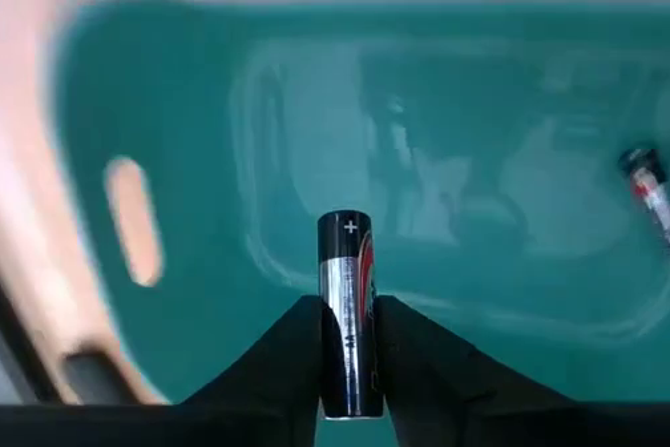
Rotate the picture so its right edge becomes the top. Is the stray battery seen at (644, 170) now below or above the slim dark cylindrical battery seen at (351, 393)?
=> Above
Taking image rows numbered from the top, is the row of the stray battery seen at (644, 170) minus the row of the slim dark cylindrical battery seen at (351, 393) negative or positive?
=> Negative
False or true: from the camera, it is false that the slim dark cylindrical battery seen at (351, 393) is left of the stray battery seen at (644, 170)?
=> False
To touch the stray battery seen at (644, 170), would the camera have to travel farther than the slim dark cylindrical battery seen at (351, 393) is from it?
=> Yes
